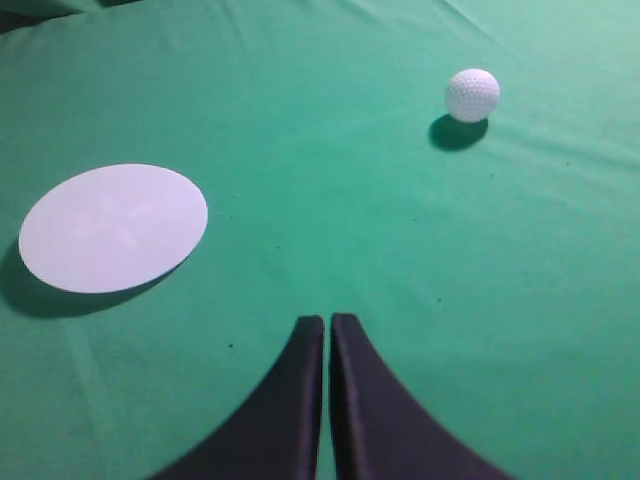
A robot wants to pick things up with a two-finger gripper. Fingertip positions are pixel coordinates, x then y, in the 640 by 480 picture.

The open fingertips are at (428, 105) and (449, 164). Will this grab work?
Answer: No

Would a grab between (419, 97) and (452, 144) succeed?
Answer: No

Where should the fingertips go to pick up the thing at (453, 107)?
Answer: [[430, 115], [510, 110]]

